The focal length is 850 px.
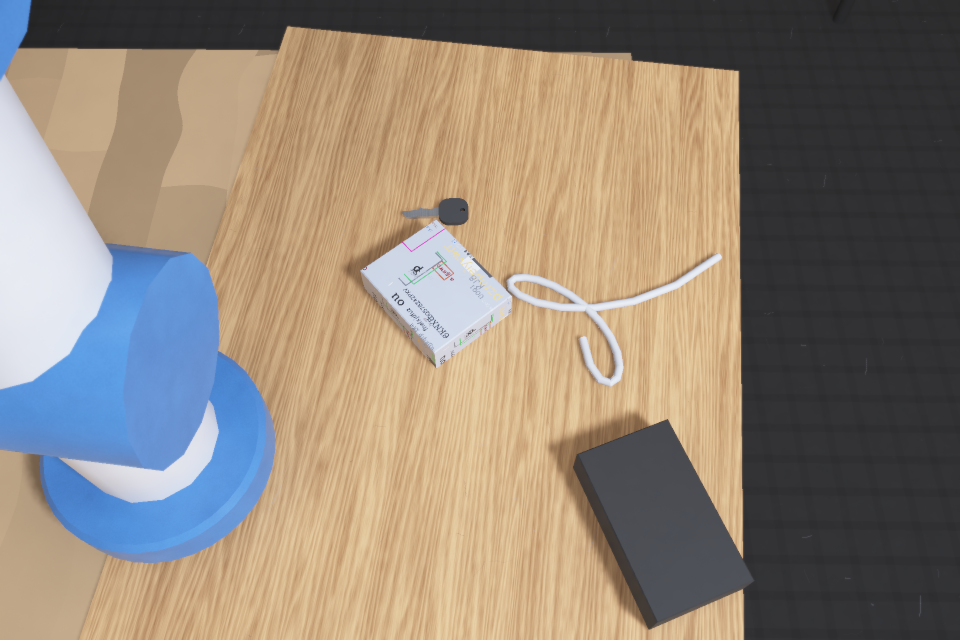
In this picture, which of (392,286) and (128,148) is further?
(128,148)

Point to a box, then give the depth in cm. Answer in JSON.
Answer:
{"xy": [660, 524], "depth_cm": 51.9}

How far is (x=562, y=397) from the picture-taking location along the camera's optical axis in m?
0.588

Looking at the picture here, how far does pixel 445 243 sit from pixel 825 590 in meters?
0.988

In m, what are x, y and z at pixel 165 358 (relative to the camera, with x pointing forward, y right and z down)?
(0.405, -0.150, 0.018)

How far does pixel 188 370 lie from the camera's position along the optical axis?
1.426 ft

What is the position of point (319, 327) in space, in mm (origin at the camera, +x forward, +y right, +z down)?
(614, -116, 5)

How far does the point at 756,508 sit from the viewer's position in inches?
53.23

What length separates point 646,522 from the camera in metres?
0.519

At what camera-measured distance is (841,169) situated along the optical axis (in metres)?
1.672

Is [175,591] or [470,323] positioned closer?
[175,591]

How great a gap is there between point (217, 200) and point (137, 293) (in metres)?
0.309

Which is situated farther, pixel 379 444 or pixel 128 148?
pixel 128 148

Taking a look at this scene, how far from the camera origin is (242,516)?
21.24 inches

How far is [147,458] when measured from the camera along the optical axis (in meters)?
0.399

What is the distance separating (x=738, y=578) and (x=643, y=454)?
91mm

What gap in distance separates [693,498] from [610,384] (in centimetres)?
9.9

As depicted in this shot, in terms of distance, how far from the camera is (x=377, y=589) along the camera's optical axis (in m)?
0.527
